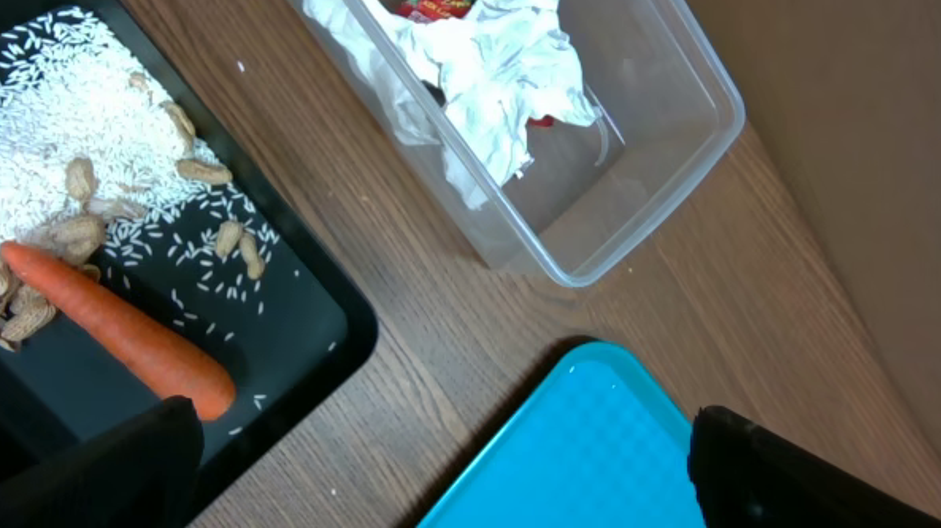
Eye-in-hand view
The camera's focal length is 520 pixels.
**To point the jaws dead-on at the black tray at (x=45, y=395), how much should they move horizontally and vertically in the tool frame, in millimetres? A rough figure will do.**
Shift 210 mm left and 116 mm down.

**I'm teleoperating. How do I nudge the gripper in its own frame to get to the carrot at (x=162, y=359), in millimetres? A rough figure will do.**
It's 146 mm left, 97 mm down and 139 mm forward.

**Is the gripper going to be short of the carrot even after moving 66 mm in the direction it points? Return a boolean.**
True

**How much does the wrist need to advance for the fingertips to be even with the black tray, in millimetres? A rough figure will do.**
133 mm from the fingertips.

